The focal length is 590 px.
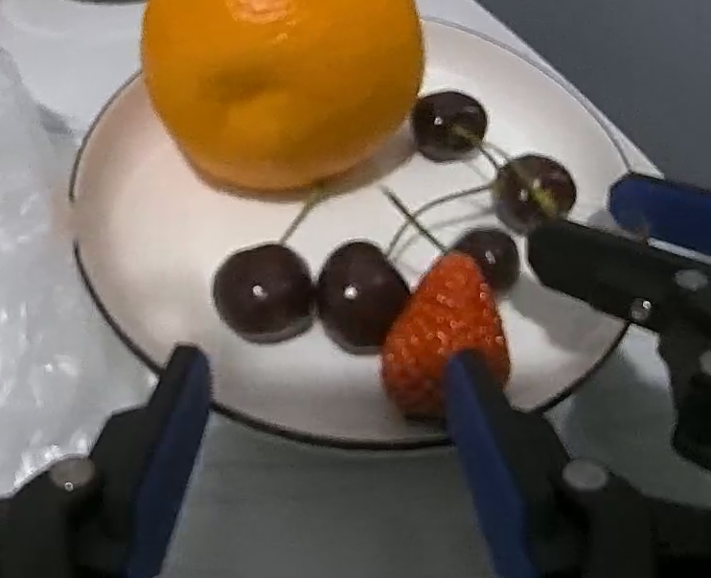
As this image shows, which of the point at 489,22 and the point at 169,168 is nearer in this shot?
the point at 169,168

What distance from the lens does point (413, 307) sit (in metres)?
0.138

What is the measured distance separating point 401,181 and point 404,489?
106 millimetres

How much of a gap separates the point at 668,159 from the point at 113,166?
1.324ft

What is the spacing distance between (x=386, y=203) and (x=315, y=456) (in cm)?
8.9

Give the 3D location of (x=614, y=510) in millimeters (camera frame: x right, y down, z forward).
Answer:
(36, 32, 73)

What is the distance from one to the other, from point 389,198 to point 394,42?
6.1 cm

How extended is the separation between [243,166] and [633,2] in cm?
36.3

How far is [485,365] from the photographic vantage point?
4.52 inches

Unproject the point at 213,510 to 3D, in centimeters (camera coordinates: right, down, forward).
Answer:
(-3.7, 6.0, 14.7)

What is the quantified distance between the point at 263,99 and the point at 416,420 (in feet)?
0.303

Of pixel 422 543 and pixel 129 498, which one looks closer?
pixel 129 498

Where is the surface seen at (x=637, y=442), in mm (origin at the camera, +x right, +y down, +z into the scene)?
(88, 50, 166)

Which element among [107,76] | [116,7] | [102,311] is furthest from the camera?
[116,7]

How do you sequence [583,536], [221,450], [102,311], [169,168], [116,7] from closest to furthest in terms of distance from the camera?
[583,536] → [102,311] → [221,450] → [169,168] → [116,7]

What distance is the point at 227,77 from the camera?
145 mm

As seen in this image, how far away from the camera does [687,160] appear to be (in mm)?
391

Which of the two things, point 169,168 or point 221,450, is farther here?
point 169,168

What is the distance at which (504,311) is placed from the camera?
0.178 metres

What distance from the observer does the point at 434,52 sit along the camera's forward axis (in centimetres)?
23.1

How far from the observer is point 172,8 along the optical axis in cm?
14.6

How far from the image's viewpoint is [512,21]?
49.9 cm

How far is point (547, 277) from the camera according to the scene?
14.3 centimetres
